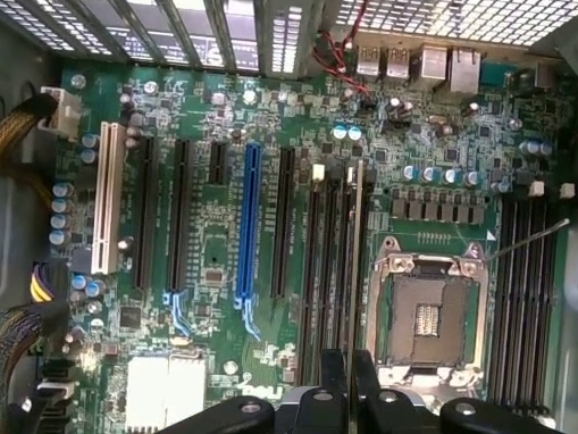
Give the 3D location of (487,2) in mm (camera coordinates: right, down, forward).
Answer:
(90, -98, 200)

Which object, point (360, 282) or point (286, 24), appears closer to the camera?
point (286, 24)

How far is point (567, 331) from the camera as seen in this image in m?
0.277

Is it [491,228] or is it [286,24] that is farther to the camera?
[491,228]

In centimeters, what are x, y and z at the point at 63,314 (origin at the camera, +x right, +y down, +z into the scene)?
(-10.7, 4.6, 21.6)

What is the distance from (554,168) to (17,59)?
0.320 metres

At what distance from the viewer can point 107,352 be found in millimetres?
267

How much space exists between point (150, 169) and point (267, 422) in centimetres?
19.5

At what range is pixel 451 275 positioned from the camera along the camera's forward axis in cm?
27.7

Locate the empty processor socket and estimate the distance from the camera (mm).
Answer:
(432,311), 277 mm

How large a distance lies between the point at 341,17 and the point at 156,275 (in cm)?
17.9

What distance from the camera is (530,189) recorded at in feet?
0.867

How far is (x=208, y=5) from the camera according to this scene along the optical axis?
0.621 feet

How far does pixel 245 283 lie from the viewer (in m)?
0.266

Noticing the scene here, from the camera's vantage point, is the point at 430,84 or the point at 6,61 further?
the point at 430,84

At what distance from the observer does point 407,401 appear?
10.6 centimetres

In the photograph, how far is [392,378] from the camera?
27.2cm

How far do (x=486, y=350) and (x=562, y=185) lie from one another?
11.4 centimetres

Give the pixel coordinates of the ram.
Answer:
(357, 243)
